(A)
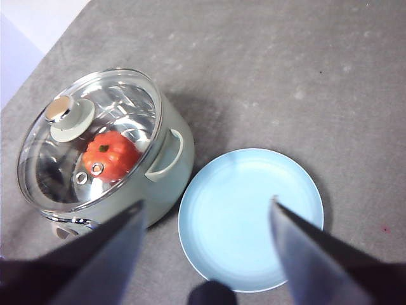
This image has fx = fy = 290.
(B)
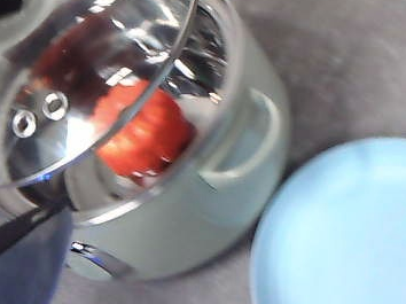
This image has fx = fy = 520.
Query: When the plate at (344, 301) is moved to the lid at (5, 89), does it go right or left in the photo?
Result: Left
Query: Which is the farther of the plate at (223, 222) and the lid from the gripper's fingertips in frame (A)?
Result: The lid
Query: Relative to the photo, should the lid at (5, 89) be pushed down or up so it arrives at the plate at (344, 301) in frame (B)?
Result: Down
